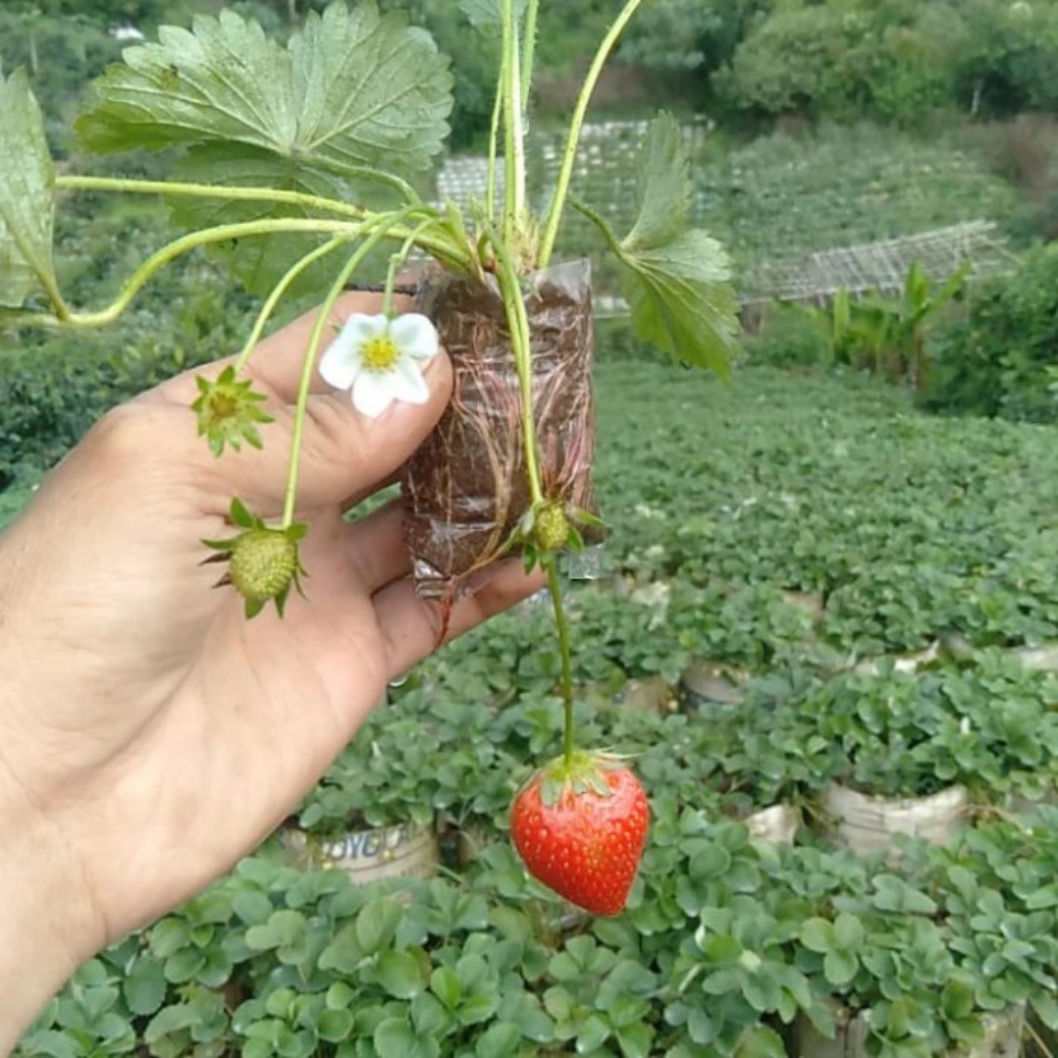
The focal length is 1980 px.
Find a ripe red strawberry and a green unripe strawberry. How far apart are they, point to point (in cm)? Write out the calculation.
Ripe red strawberry: at (582, 830), depth ≈ 44.1 cm
Green unripe strawberry: at (259, 559), depth ≈ 33.7 cm
Difference in the image plane ≈ 8.5 cm
Depth difference = 44.1 - 33.7 = 10.4 cm
Straight-line distance = sqrt(difference in the image plane^2 + depth difference^2) = sqrt(8.5^2 + 10.4^2) = 13.4 cm
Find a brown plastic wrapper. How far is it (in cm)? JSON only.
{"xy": [490, 423], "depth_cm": 41.1}
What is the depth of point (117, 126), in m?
0.41
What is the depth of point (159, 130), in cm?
41.3
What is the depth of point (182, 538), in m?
0.42
